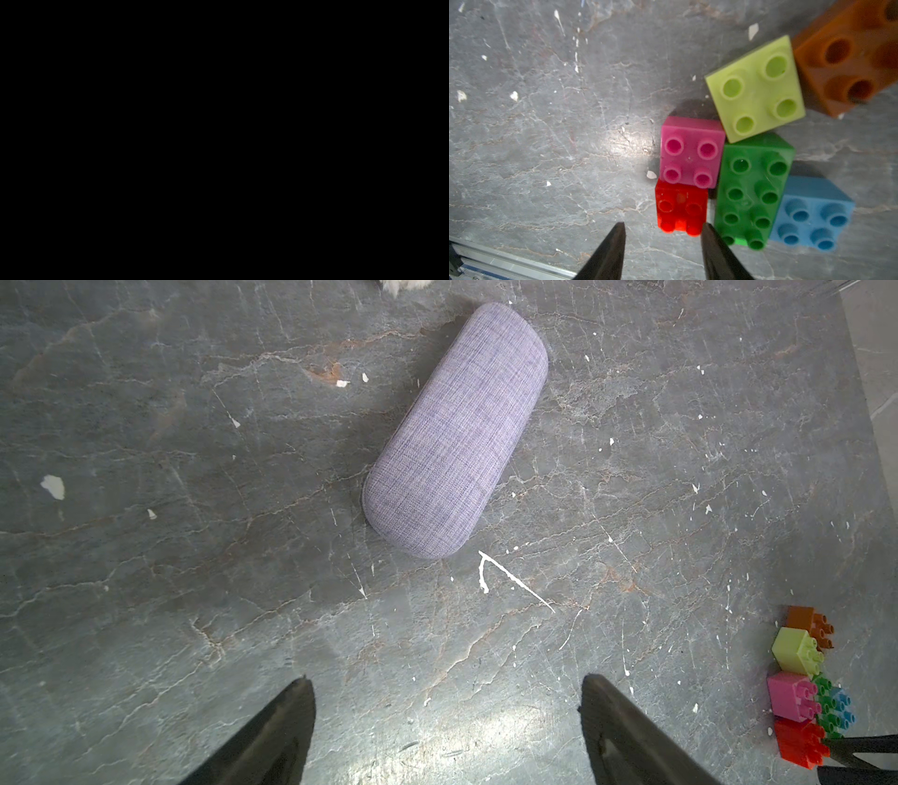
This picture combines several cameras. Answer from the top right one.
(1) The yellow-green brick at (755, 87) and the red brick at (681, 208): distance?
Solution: Close to 0.072 m.
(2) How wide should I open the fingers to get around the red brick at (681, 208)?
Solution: It's about 0.030 m across.
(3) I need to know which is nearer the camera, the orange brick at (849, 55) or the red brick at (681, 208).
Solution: That's the orange brick.
